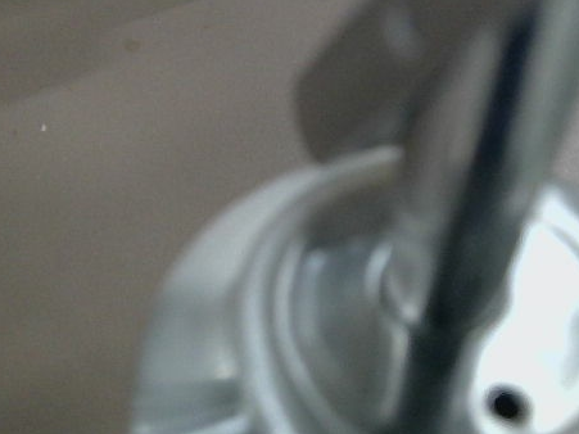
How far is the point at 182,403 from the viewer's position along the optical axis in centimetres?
14.5

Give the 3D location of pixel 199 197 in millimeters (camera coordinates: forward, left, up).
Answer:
(262, 39, 9)

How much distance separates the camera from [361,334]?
144mm

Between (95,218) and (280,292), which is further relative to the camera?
(95,218)

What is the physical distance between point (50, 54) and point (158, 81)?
4.3cm

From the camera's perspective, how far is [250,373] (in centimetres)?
14.0

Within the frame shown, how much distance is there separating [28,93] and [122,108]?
3.6 centimetres

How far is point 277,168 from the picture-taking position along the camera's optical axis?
27.1cm

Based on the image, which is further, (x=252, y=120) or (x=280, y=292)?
(x=252, y=120)

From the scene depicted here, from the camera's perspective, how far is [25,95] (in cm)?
24.5

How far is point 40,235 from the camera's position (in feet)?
0.80

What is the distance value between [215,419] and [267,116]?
162 mm

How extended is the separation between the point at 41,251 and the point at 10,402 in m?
0.06

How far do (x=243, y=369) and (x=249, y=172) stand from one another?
0.14 metres

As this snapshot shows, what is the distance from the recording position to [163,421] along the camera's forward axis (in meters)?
0.14

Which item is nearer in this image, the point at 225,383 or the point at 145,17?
the point at 225,383

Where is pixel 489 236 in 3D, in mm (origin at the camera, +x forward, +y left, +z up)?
(145, -50, -5)

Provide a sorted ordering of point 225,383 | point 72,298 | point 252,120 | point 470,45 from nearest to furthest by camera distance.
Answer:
1. point 470,45
2. point 225,383
3. point 72,298
4. point 252,120

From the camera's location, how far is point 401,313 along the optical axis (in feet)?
0.49

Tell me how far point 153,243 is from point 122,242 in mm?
12

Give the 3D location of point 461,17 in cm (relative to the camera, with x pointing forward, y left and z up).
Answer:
(11.9, -3.5, 4.0)

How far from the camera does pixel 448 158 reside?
13.6 centimetres

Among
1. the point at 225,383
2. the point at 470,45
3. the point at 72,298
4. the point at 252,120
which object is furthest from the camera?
the point at 252,120
